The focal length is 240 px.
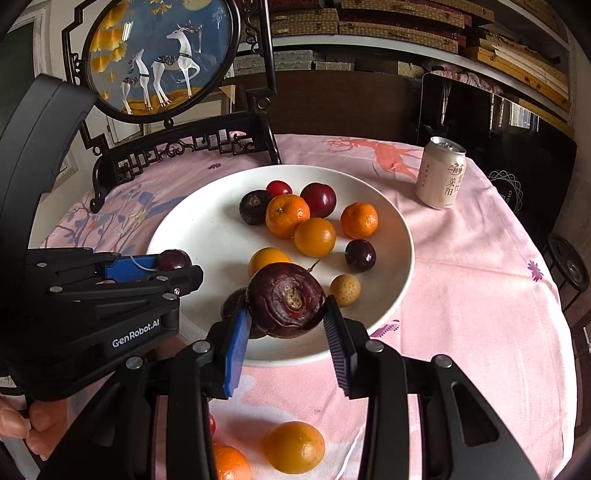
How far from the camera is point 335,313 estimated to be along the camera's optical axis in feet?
0.33

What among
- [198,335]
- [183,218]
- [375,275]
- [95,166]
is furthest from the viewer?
[95,166]

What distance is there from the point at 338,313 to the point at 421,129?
976 millimetres

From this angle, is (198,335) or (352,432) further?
(198,335)

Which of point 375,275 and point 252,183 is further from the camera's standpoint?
point 252,183

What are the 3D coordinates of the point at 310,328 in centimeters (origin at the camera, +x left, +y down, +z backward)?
(-0.7, 4.3, -10.8)

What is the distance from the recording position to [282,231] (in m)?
0.23

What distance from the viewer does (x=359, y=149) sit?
1.433ft

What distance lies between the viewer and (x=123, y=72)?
250mm

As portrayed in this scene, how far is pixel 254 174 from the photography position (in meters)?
0.30

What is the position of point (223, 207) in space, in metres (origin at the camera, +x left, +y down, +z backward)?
(0.090, -0.041, -0.285)

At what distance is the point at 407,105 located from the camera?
0.79 m

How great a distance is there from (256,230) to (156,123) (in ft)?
4.35

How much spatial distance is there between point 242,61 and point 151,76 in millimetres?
868

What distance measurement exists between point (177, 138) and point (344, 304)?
0.40 metres

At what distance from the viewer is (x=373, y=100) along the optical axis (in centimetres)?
83.2

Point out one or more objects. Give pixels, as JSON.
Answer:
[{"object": "dark water chestnut", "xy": [287, 300]}, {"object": "tangerine", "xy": [231, 467]}, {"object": "kumquat", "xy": [294, 446]}]

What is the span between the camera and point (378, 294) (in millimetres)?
174
